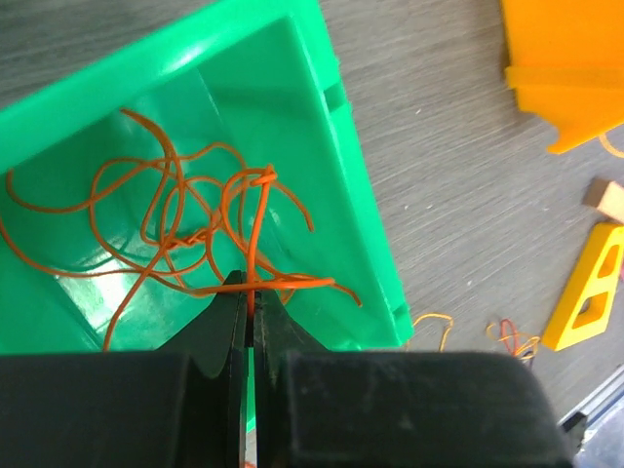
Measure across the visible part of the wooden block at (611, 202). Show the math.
True span ≈ 2.8 cm
Edge pixels: (605, 215), (620, 185)
Apparent span = √((620 − 605)² + (215 − 185)²) = 34 px
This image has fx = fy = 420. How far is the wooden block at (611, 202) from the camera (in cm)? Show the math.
Depth = focal length × true span / apparent span = 420 × 2.8 / 34 = 34.6 cm
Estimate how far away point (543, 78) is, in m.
0.25
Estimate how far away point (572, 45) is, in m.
0.22
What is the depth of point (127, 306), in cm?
18.8
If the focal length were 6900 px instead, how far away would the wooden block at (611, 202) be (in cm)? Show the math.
Depth = focal length × true span / apparent span = 6900 × 2.8 / 34 = 568.2 cm
